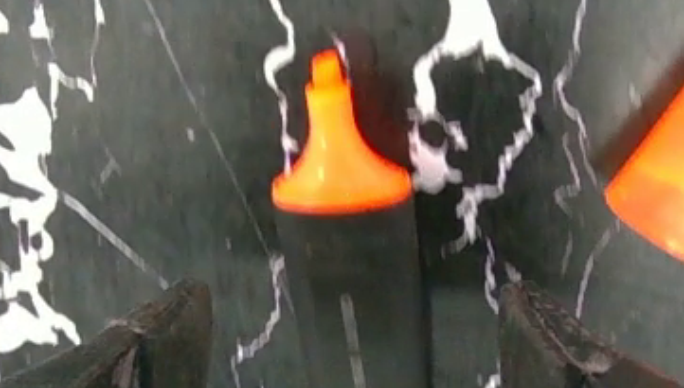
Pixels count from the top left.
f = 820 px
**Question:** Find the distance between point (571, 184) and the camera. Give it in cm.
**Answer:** About 16.0 cm

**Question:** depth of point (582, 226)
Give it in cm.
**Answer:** About 16.3 cm

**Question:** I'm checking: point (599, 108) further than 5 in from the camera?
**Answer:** Yep

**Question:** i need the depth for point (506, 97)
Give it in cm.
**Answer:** About 15.5 cm

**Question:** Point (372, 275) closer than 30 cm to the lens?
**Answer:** Yep

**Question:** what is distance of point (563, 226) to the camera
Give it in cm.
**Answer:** About 16.3 cm

